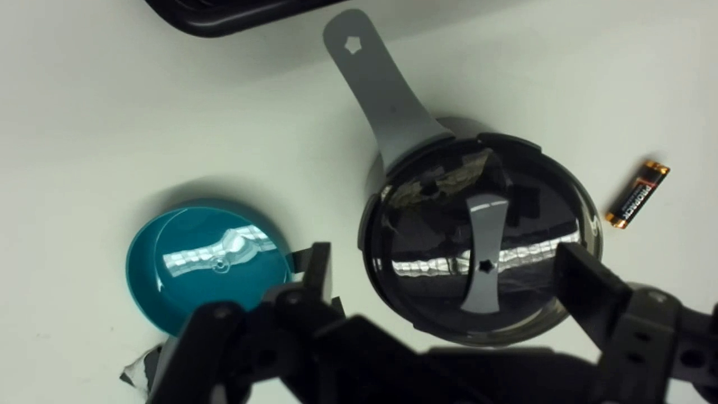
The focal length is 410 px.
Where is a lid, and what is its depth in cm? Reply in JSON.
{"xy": [432, 291], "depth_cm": 20.0}
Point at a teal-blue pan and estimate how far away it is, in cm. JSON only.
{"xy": [212, 280], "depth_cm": 31.2}
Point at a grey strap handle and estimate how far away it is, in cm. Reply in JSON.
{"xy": [487, 241], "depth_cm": 18.9}
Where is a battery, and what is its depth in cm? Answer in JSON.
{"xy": [638, 194], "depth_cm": 28.0}
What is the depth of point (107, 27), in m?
0.25
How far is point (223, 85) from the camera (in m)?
0.26
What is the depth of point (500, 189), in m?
0.19
